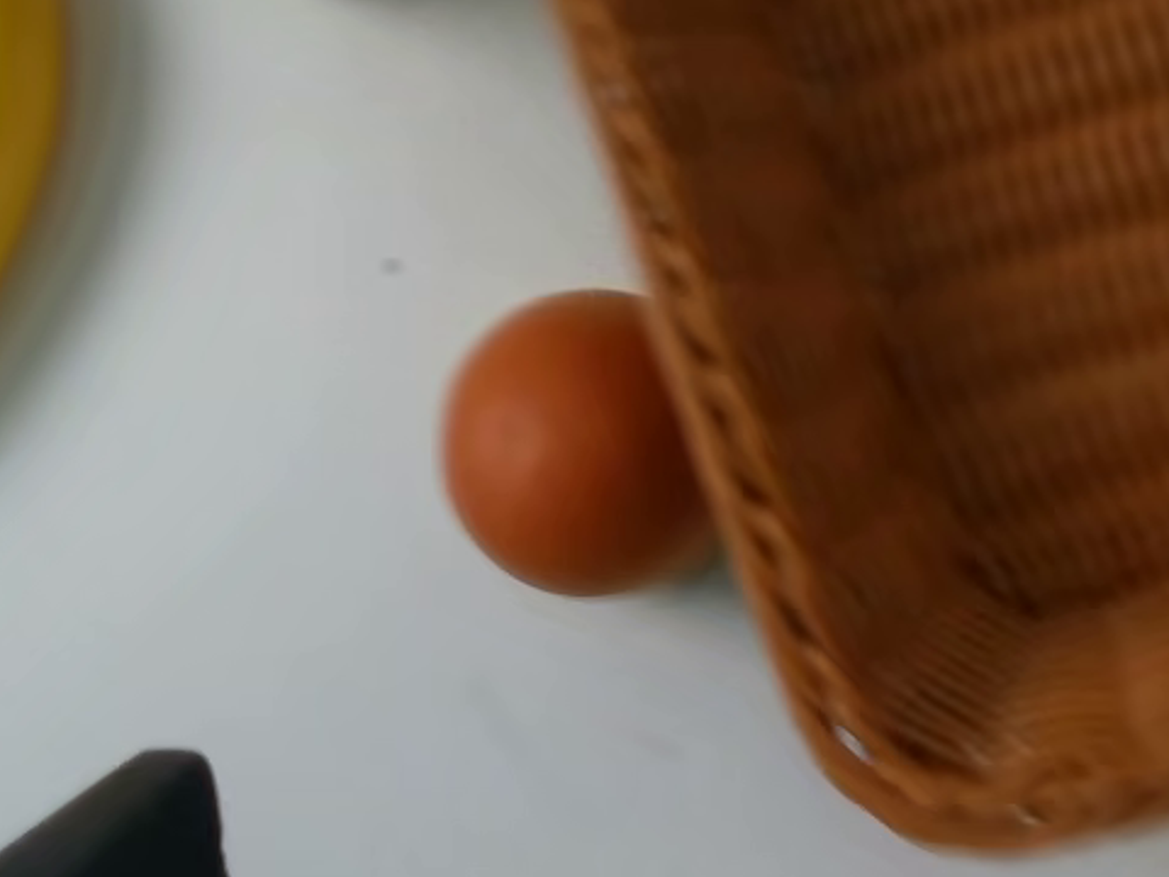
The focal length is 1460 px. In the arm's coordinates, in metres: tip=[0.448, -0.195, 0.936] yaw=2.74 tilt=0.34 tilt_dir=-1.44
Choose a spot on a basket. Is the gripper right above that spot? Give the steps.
Basket: at (1070, 169)
Where the gripper would land: (928, 469)
Offset right in the image: about 0.030 m
Offset up in the image: about 0.066 m
Image right, in the arm's axes = (cos(yaw), sin(yaw)) = (cos(2.74), sin(2.74)) = (-0.920, 0.391)
Image up, in the arm's axes = (-sin(yaw), cos(yaw)) = (-0.391, -0.920)
Move = offset right * image right + offset up * image up = 0.030 * (-0.920, 0.391) + 0.066 * (-0.391, -0.920) = (-0.053, -0.049) m
Target = tip + move = (0.448, -0.195) + (-0.053, -0.049) = (0.395, -0.244) m
Length of the move = sqrt((-0.053)^2 + (-0.049)^2) = 0.072 m
Lined up (within 0.02 m)? 0.072 >= 0.02, so no
